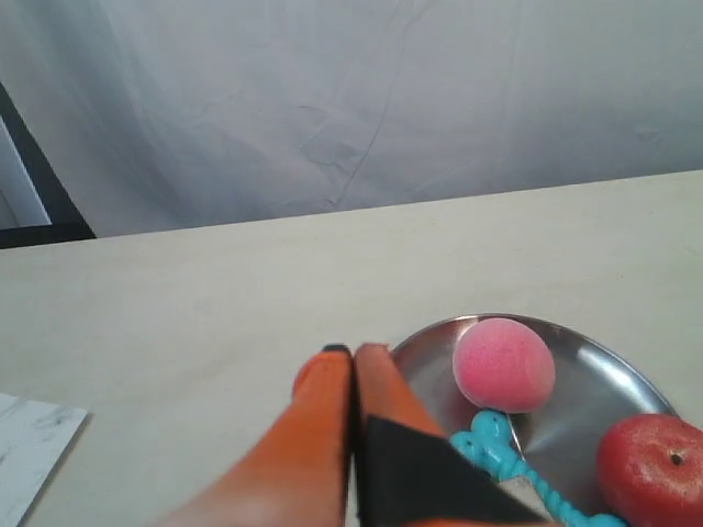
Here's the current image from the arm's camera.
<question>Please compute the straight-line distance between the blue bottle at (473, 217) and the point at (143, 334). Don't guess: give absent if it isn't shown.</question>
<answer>absent</answer>
<question>Estimate the distance between the camera and the point at (457, 445).</question>
<answer>Estimated at 42.0 cm.</answer>
